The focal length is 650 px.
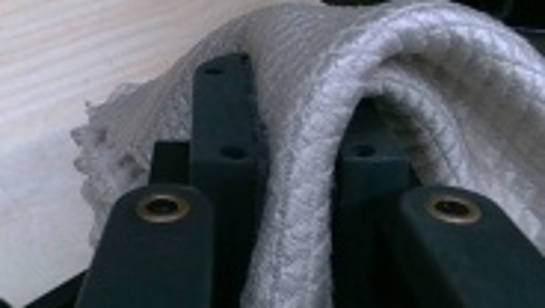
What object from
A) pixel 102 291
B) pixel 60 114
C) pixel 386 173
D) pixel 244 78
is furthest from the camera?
pixel 60 114

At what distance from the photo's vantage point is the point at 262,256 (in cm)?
8.4

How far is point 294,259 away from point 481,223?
2.2 cm

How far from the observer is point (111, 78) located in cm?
22.9

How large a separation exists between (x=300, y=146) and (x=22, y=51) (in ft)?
0.571

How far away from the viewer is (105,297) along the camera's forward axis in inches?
2.41

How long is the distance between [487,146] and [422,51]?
2.7 cm

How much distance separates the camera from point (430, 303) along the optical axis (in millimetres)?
68

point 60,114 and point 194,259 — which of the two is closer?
point 194,259

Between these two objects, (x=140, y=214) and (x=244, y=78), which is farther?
(x=244, y=78)

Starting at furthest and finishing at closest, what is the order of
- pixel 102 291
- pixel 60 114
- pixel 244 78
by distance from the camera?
1. pixel 60 114
2. pixel 244 78
3. pixel 102 291

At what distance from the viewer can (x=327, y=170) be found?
86 mm

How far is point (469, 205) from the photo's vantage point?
0.078 meters

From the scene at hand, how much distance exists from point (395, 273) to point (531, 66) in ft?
0.141

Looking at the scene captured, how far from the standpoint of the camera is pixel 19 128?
0.216 m

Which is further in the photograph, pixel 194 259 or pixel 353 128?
pixel 353 128

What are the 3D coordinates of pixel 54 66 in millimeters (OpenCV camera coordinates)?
(-80, -32, 227)

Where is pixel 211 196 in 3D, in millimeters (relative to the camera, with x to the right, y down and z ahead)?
(-8, 5, 84)

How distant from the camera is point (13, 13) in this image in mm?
232

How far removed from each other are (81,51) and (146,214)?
172mm

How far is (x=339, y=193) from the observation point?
8.7 cm

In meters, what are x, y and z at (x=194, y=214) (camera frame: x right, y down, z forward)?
(-0.009, 0.007, 0.074)
